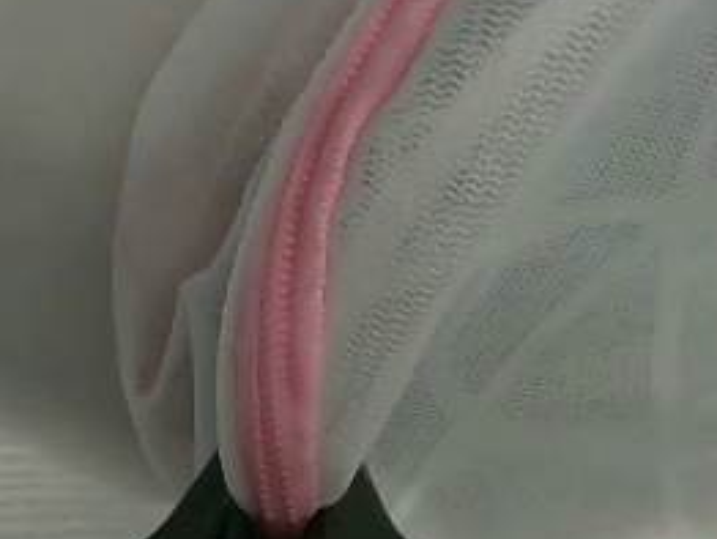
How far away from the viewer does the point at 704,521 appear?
196 millimetres

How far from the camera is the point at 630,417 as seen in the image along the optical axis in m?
0.175

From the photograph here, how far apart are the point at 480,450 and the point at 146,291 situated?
66mm

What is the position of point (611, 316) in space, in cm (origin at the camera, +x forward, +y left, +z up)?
(16.0, -3.8, -0.7)

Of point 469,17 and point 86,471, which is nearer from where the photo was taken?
point 469,17

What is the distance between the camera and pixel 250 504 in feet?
0.379

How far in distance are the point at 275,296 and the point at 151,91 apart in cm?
9.8

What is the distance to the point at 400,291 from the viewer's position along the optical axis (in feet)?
0.393

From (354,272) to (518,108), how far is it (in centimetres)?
2.5

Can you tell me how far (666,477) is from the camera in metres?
0.186

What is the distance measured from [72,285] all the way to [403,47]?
0.106 metres

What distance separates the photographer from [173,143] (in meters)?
0.193

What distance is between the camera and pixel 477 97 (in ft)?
0.367

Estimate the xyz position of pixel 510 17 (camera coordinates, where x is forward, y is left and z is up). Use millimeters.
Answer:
(110, -16, 26)

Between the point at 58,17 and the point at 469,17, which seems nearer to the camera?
the point at 469,17

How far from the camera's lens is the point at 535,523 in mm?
179
